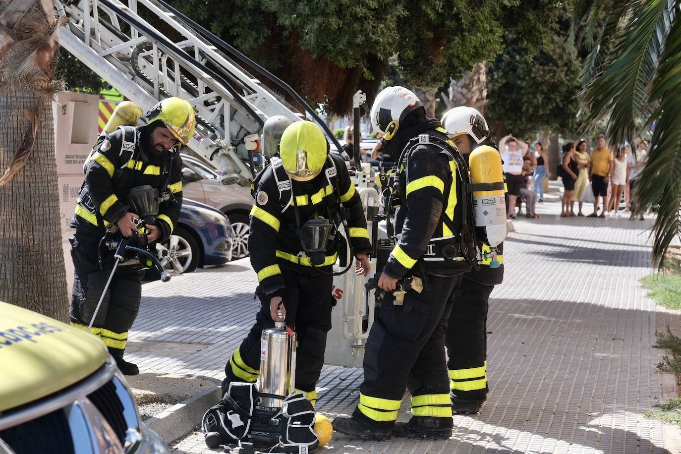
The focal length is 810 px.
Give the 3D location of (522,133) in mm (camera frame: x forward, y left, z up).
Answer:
(26688, -5949, 3060)

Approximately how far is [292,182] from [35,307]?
1.85 metres

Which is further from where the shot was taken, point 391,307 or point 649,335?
point 649,335

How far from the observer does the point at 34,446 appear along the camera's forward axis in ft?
8.02

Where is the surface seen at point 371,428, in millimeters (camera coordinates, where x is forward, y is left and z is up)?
(5129, -195, -1268)

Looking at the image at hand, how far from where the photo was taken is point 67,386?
265cm

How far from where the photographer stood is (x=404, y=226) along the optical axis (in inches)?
196

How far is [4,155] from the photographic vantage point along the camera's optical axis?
503 cm

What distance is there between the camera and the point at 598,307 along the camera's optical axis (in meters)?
9.98

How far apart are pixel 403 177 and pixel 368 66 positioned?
4.79 metres

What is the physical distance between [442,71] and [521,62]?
15.1m

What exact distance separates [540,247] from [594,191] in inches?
243

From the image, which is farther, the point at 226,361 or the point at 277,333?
the point at 226,361

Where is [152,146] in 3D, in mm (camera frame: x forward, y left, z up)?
(5750, 1324, 565)

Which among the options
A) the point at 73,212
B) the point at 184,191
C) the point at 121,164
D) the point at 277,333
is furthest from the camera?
the point at 184,191

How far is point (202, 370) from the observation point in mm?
6504

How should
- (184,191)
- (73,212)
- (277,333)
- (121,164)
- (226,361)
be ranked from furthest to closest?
(184,191), (73,212), (226,361), (121,164), (277,333)

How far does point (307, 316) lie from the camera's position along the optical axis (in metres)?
5.19

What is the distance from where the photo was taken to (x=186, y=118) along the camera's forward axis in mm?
5668

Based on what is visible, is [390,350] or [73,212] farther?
[73,212]

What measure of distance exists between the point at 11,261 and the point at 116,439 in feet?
9.09

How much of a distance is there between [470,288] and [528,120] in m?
21.1

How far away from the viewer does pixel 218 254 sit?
38.3ft
